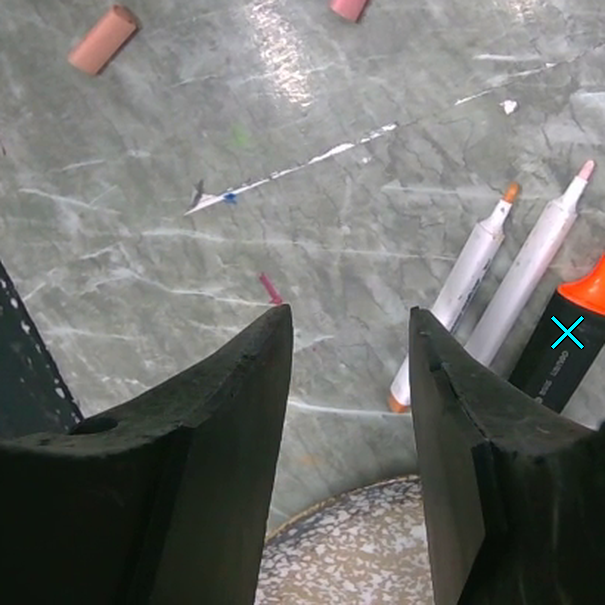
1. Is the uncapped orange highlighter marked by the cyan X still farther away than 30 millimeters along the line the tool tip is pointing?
Yes.
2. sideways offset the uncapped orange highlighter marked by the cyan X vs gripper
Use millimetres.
Right: 84 millimeters.
